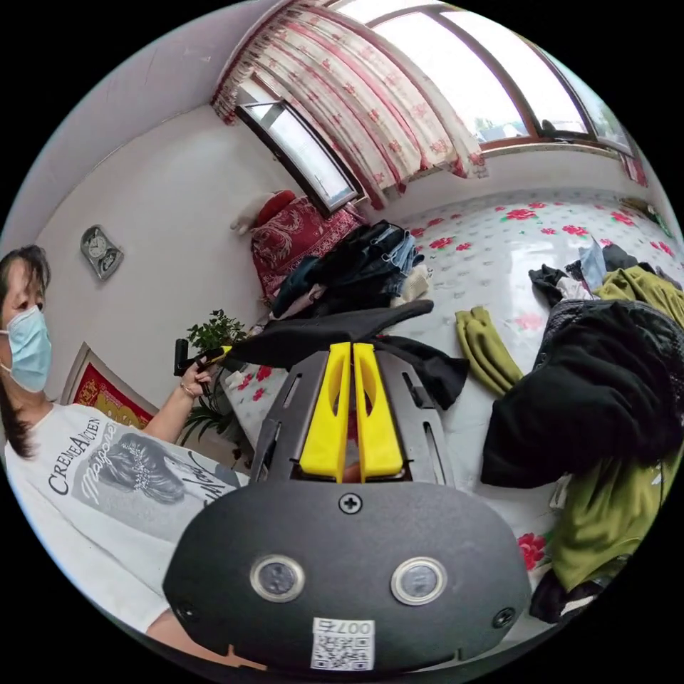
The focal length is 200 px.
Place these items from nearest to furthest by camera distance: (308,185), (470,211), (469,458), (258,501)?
(258,501) → (469,458) → (470,211) → (308,185)

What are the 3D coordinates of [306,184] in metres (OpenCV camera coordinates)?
(-0.326, -1.594, 1.570)

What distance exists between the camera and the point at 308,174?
1535mm

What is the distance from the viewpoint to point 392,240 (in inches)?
29.39

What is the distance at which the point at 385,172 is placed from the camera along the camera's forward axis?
144.5 cm

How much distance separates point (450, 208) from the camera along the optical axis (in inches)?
55.43

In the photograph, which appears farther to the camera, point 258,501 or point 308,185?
point 308,185

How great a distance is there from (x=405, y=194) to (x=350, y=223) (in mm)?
651

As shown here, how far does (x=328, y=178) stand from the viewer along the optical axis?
1687mm

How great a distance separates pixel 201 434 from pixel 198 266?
5.488 ft

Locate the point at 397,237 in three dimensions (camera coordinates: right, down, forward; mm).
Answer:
(253, -478, 773)

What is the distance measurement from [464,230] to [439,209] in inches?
25.66

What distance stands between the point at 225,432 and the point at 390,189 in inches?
114.61

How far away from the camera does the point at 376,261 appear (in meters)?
0.75

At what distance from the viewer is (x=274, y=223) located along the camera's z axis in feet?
5.09

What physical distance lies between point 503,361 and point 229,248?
87.78 inches

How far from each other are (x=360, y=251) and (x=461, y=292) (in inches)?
18.01

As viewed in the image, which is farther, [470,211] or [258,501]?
[470,211]

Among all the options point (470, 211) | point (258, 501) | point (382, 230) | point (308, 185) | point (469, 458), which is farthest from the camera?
point (308, 185)

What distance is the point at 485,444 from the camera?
1.154 feet

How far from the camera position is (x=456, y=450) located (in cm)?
39.7

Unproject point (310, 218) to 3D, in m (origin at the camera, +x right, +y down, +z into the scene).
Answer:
(-0.278, -1.240, 1.680)

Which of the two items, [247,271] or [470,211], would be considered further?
[247,271]
